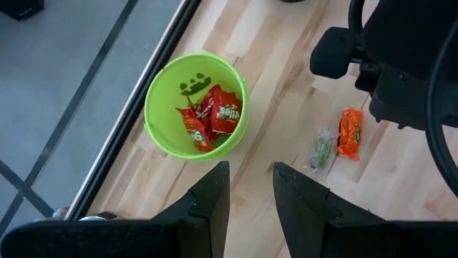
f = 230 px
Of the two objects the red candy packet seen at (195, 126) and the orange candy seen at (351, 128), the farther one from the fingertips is the orange candy.
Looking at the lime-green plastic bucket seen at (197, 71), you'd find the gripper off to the right in this shot.
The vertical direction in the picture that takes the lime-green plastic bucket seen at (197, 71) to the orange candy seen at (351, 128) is down.
